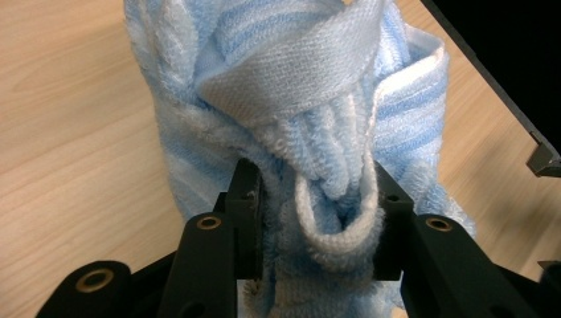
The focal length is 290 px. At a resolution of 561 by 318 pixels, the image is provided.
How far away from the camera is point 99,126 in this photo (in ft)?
0.693

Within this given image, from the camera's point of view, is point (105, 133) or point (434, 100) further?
point (105, 133)

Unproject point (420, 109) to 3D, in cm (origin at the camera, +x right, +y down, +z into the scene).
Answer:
(5.1, -1.8, 10.4)

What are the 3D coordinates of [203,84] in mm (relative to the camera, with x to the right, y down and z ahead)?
(-22, -22, 82)

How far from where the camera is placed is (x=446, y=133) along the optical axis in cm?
31.1

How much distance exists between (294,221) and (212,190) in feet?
0.129

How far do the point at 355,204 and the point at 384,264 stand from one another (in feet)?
0.057

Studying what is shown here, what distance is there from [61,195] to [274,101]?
19.4cm

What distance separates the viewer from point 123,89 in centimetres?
22.4

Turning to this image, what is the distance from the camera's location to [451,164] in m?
0.300

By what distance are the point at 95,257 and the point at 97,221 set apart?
0.077 ft

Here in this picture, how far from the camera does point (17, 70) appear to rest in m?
0.206

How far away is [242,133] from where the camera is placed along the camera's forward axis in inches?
3.43

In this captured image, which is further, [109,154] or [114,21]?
[114,21]

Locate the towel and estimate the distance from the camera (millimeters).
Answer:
(331,133), 74 millimeters

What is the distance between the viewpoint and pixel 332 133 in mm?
75

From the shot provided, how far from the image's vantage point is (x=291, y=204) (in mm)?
82

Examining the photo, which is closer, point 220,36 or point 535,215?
point 220,36
